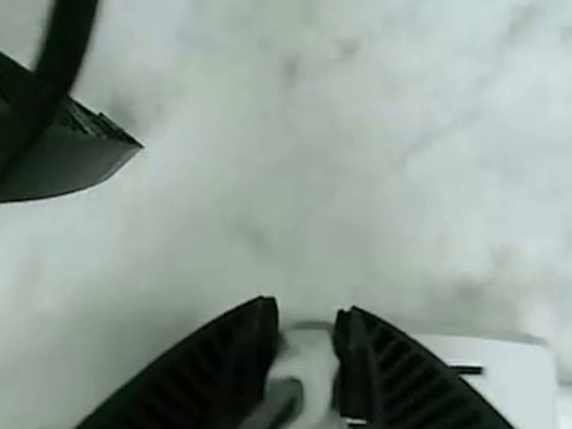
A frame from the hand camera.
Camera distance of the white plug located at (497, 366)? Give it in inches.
5.9 inches or so.

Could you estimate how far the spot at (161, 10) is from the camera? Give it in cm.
Its depth is about 19.5 centimetres.

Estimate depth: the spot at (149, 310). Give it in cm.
About 16.8 centimetres from the camera.

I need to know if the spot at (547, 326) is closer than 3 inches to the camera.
no

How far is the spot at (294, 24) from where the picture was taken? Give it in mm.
Approximately 191 millimetres.

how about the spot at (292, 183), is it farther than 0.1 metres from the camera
yes

